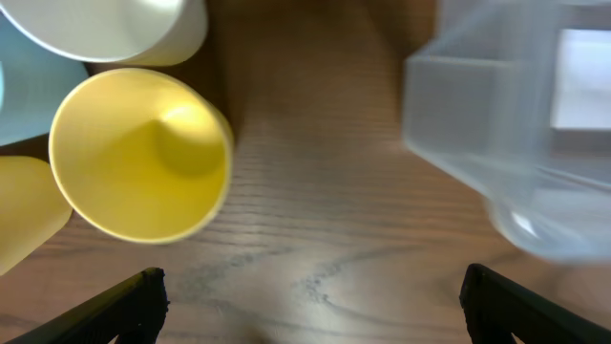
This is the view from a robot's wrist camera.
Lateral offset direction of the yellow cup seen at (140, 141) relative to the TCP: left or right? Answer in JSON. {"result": "left"}
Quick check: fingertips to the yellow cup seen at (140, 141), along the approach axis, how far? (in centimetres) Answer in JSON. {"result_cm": 11.1}
